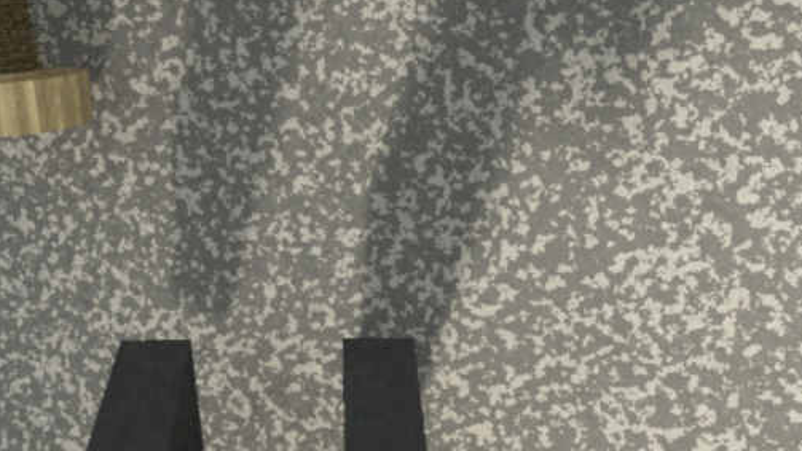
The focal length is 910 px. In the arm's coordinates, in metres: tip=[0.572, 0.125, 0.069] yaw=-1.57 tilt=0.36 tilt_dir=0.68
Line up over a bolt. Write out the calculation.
Bolt: at (16, 69)
Going straight down, the gripper lands at: (290, 360)
Offset right in the image ≈ -0.033 m
Offset up in the image ≈ 0.044 m
Image right, in the arm's axes = (cos(yaw), sin(yaw)) = (cos(-1.57), sin(-1.57)) = (0.001, -1.000)
Image up, in the arm's axes = (-sin(yaw), cos(yaw)) = (1.000, 0.001)
Move = offset right × image right + offset up × image up = -0.033 × (0.001, -1.000) + 0.044 × (1.000, 0.001) = (0.044, 0.033) m
Target = tip + move = (0.572, 0.125) + (0.044, 0.033) = (0.616, 0.158) m
Distance to move = √(0.044² + 0.033²) = 0.055 m
Lined up before the move (within 0.02 m)? 0.055 ≥ 0.02, so no
